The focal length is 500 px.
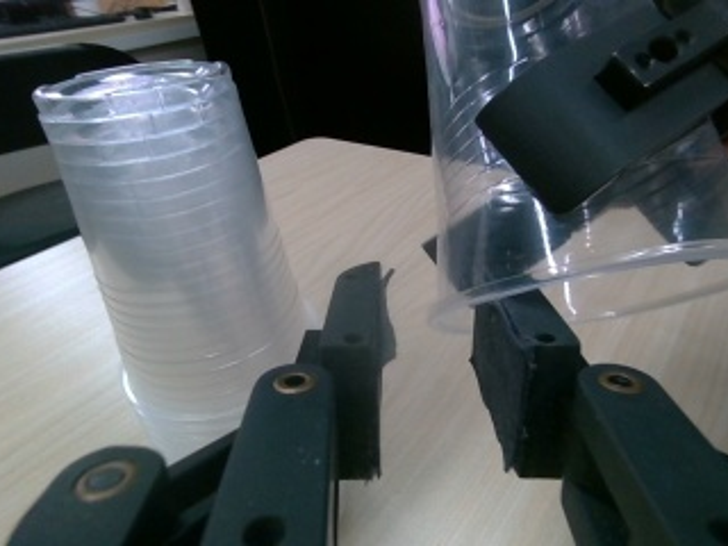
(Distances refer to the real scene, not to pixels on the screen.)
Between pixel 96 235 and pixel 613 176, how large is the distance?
12.8 cm

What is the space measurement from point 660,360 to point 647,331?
0.085ft

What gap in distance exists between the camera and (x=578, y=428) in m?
0.07

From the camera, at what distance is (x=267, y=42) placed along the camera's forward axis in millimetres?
1332

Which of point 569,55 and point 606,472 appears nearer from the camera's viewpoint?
point 606,472

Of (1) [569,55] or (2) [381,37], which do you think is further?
(2) [381,37]

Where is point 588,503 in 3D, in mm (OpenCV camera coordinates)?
(33, 34, 70)

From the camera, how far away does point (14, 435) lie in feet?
0.92

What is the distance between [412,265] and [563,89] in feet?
1.00

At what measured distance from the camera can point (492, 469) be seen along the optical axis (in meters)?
0.23

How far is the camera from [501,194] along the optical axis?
98mm

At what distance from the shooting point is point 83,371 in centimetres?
31.8

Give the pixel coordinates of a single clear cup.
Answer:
[522,240]

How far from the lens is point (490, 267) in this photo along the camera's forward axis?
9.7cm

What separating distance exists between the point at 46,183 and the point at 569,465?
1505mm

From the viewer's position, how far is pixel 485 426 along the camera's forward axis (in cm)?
25.2

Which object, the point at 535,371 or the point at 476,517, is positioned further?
the point at 476,517

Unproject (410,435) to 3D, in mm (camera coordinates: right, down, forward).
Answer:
(24, 83, 252)
